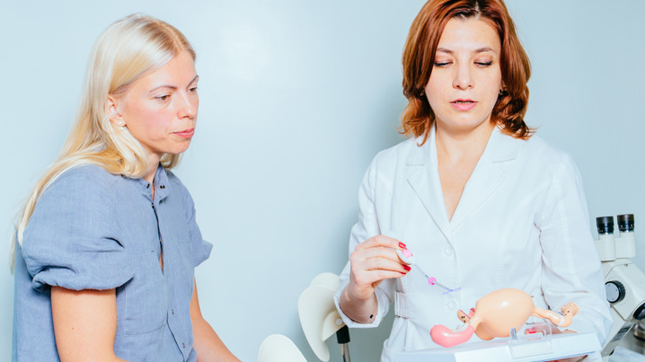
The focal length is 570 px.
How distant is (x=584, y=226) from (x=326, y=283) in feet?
2.15

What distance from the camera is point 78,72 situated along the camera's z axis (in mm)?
1661

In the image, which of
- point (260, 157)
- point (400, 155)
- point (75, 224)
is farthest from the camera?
point (260, 157)

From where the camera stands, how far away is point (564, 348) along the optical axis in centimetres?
98

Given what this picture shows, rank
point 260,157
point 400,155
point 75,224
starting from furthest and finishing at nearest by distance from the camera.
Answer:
point 260,157
point 400,155
point 75,224

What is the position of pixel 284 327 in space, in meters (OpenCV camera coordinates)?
(-0.13, 0.49, 1.92)

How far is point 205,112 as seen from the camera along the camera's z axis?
1.78 metres

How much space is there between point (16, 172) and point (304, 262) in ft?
2.95

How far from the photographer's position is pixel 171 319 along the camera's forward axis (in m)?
1.28

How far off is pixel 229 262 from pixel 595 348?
3.79 ft

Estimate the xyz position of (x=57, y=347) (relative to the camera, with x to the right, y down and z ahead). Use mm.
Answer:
(-493, 310, 1081)

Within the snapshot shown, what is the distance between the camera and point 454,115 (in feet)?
4.20

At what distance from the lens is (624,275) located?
1688mm

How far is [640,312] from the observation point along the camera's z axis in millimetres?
1658

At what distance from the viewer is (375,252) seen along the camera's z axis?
1.16 meters

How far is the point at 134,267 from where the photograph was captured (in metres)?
1.15

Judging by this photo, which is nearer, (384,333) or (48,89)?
(48,89)

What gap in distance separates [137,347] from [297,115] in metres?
0.93

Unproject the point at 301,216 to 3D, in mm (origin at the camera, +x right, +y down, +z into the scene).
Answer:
(-69, 115, 1894)

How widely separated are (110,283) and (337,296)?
0.54 meters

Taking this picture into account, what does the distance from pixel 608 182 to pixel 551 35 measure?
0.62 meters

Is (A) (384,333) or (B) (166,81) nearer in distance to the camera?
(B) (166,81)
